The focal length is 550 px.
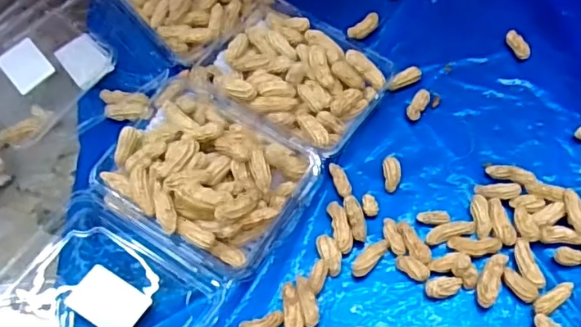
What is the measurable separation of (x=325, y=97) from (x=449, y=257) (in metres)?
0.187

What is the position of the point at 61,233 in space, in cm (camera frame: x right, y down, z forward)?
(-20.0, 6.3, 49.9)

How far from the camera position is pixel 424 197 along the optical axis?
50.8 cm

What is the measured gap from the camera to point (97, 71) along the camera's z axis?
571 mm

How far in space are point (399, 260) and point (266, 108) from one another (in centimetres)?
18.5

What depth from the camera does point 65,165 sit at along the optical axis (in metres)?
0.557

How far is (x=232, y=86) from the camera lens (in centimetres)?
52.3

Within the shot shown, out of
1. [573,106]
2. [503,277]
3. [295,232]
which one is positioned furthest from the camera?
[573,106]

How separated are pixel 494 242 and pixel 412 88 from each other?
0.189 metres

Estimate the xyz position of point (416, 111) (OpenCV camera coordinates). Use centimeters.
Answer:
(12.8, -5.3, 54.9)

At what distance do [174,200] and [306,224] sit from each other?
0.394 ft

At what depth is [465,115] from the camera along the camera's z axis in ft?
1.814

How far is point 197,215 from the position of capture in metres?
0.465

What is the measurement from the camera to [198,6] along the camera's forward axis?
0.598 metres

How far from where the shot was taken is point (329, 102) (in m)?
0.520

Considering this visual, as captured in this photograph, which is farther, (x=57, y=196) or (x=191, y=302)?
(x=57, y=196)

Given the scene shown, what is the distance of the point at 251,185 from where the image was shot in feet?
1.534

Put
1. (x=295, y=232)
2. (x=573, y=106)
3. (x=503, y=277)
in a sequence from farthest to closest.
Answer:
(x=573, y=106) → (x=295, y=232) → (x=503, y=277)

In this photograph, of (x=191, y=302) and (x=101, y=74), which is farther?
(x=101, y=74)

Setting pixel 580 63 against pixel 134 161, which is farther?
pixel 580 63

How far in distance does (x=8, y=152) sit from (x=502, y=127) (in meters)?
0.475

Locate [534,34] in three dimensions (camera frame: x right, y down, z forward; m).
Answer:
(0.268, -0.141, 0.591)

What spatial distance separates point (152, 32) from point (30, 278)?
0.890ft
